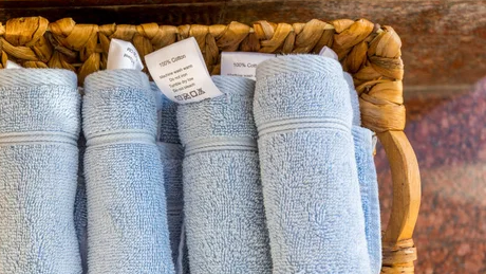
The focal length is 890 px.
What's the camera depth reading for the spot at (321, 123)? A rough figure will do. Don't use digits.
Fifty-three centimetres.
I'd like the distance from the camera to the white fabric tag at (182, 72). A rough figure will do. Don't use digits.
Fifty-six centimetres.
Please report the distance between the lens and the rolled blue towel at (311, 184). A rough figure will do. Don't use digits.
Fifty-three centimetres.
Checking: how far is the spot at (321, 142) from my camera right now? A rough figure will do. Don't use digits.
Fifty-three centimetres.
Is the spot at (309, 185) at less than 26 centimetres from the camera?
No.
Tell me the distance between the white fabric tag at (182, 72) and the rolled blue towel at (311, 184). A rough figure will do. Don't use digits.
Eleven centimetres.
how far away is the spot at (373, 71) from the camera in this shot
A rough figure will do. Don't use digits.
Sixty centimetres.
